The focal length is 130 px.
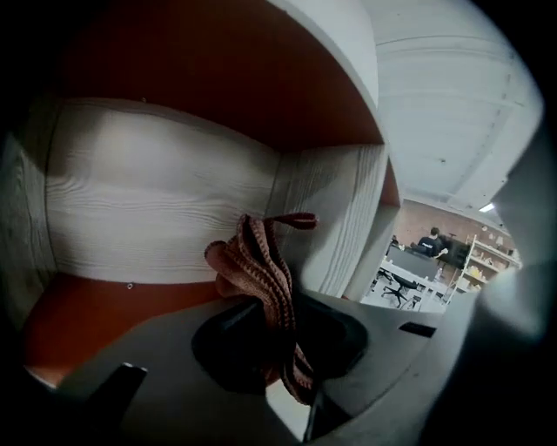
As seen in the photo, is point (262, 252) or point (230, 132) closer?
point (262, 252)

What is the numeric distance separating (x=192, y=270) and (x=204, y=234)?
5.4 cm

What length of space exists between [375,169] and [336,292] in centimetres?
10.4

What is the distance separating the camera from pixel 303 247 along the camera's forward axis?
0.129 m

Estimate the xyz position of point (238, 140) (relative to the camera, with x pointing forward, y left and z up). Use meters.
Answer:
(0.142, 0.049, 0.101)

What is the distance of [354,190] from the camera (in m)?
0.095

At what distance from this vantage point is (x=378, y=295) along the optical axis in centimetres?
199.0

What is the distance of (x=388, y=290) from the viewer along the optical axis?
212.0cm

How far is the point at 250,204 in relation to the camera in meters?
0.178

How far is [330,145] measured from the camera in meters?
0.115

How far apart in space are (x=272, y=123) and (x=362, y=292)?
0.391 m

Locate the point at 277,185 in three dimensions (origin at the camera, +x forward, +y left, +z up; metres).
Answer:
(0.176, 0.001, 0.051)

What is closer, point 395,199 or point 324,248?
point 324,248

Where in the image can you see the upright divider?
(348, 218)

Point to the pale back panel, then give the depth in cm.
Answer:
[157,218], 11.5 cm

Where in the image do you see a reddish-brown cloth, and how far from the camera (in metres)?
(260, 271), 0.085 metres

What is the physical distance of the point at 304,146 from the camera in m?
0.137

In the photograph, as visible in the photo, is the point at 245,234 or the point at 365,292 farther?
the point at 365,292

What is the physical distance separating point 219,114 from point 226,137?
1.22 inches

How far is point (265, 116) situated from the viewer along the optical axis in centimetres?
9.8
